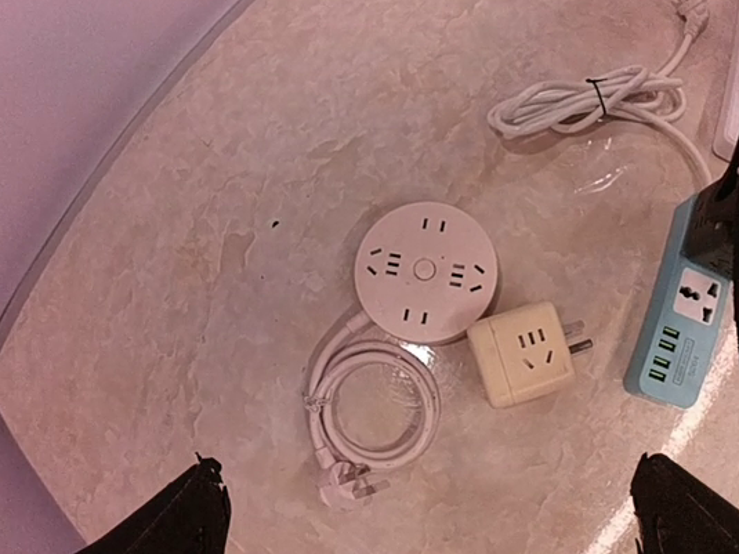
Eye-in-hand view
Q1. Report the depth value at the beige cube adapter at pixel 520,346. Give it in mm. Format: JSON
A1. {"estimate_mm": 290}

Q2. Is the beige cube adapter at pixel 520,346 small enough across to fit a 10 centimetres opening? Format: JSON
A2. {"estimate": true}

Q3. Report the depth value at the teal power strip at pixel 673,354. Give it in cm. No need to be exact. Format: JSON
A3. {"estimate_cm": 30}

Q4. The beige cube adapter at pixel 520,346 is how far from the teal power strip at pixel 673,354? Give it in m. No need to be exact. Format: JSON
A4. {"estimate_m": 0.11}

